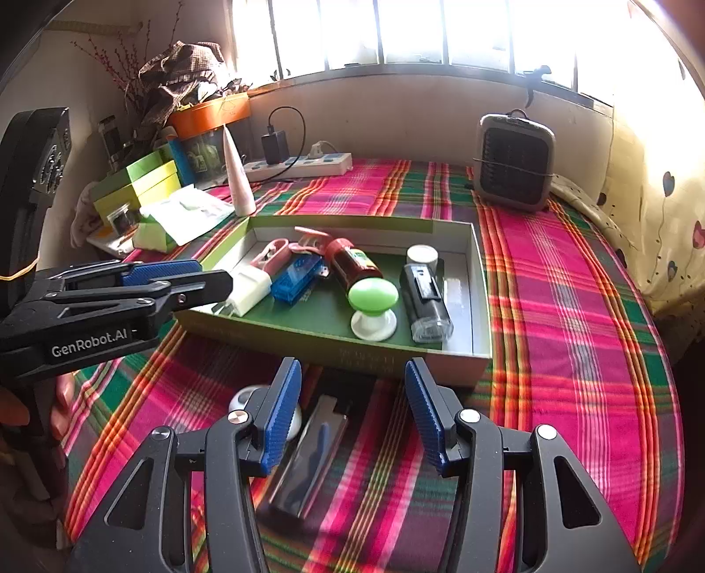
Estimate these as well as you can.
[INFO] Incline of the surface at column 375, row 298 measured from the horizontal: 4 degrees
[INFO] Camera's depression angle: 41 degrees
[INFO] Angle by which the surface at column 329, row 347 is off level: 90 degrees
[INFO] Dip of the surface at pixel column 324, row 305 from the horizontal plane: 2 degrees
